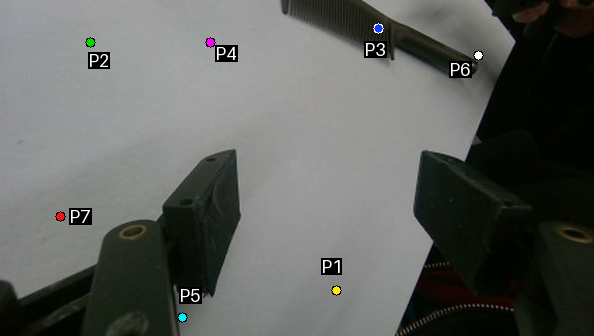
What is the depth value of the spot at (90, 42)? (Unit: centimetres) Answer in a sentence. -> From the look of it, the spot at (90, 42) is 14.3 cm from the camera.
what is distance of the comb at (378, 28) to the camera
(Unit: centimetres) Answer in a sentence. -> From where the picture was taken, the comb at (378, 28) is about 26.7 cm away.
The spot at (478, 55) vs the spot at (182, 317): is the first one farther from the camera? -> Yes.
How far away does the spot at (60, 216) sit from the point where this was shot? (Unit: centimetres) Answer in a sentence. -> The distance from the camera to the spot at (60, 216) is 11.4 cm.
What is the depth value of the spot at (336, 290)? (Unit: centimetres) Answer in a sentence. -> The range from the camera to the spot at (336, 290) is 16.0 cm.
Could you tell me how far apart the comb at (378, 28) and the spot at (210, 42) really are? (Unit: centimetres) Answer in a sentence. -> The distance of the comb at (378, 28) from the spot at (210, 42) is about 15.9 cm.
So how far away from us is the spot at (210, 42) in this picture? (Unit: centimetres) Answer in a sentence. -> Along the camera's viewing axis, the spot at (210, 42) is 17.8 cm out.
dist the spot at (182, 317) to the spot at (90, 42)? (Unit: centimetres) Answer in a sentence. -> As the crow flies, the spot at (182, 317) to the spot at (90, 42) is 13.2 cm.
